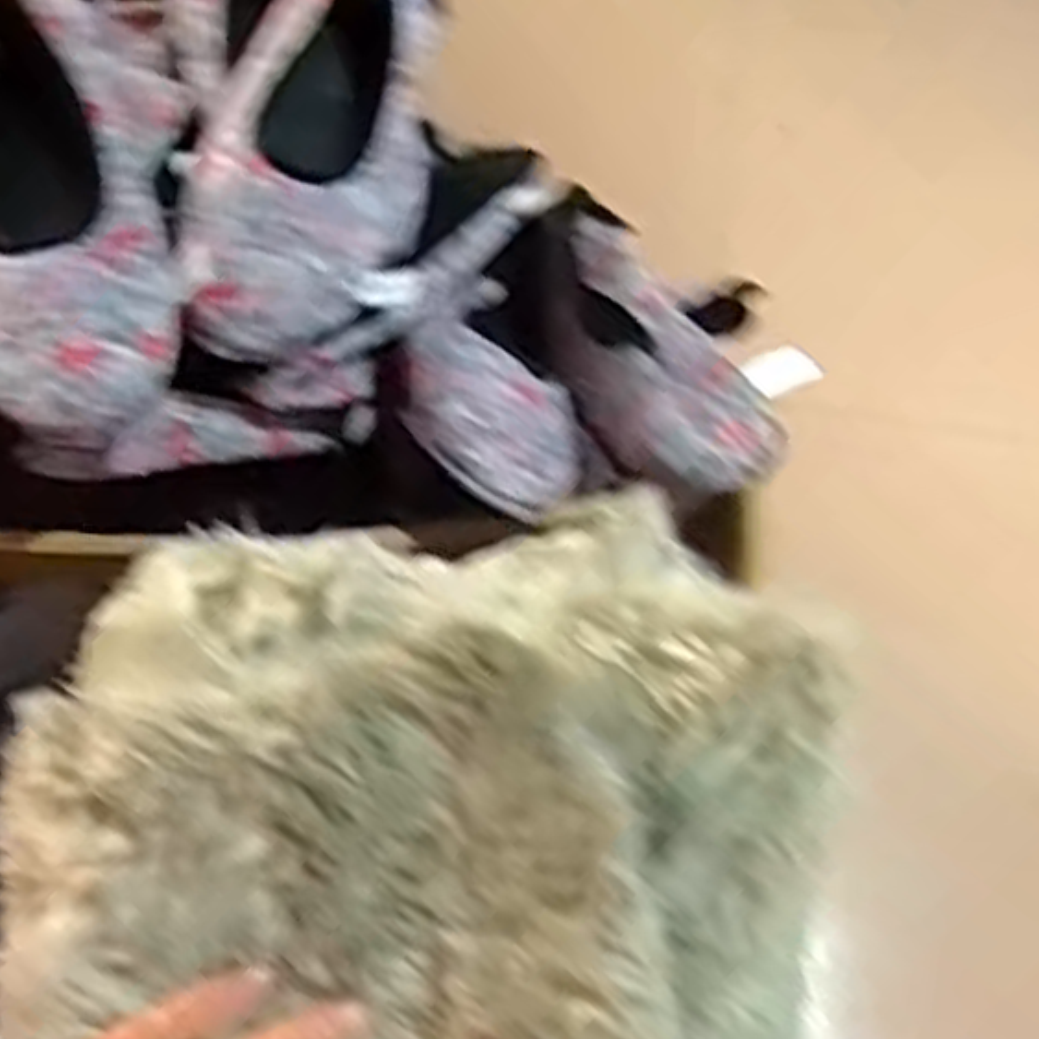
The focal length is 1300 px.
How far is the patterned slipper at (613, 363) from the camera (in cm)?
74.6
